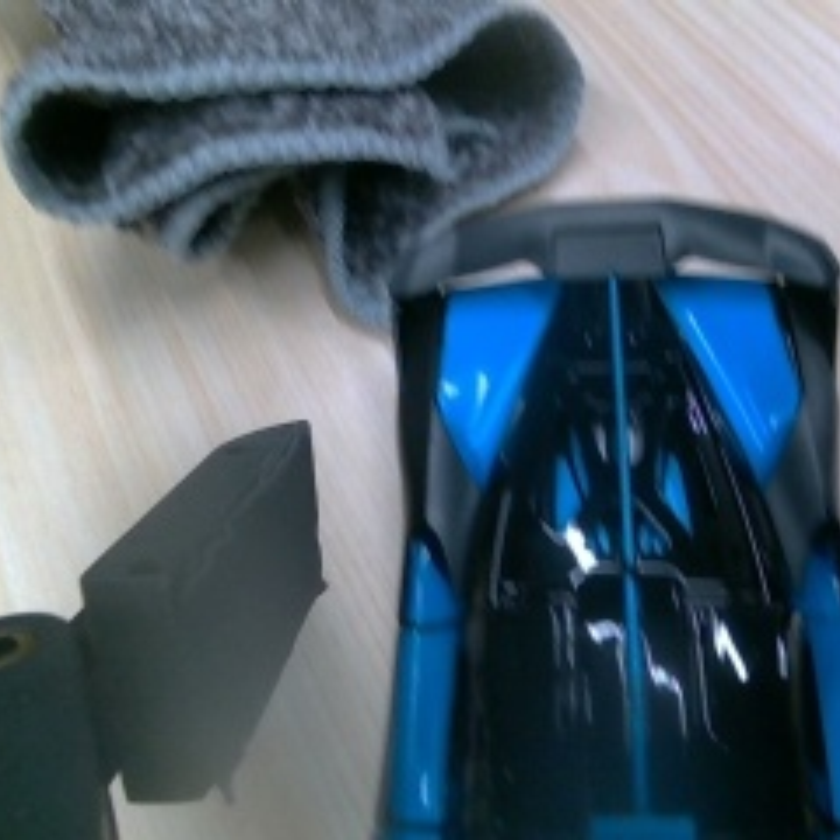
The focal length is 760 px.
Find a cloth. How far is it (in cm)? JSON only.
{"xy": [271, 106], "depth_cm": 13.0}
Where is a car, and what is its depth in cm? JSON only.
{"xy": [617, 526], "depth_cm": 9.8}
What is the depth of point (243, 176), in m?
0.132
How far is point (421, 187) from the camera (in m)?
0.159
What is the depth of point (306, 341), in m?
0.153
